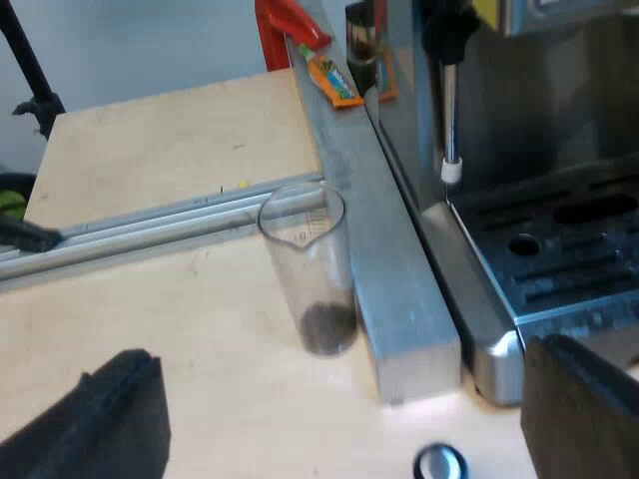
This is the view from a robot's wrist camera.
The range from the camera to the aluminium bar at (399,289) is 0.373 m.
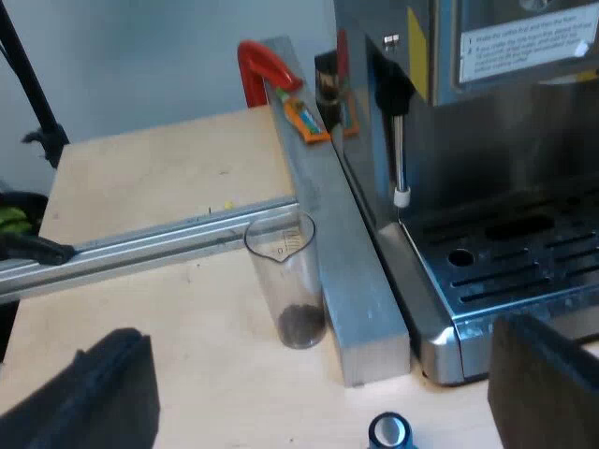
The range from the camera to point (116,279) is 0.549 m.
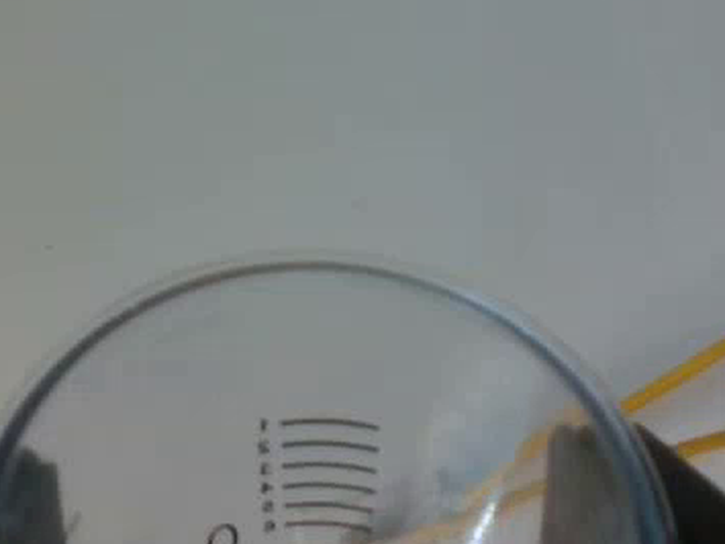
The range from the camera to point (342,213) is 0.944 m.
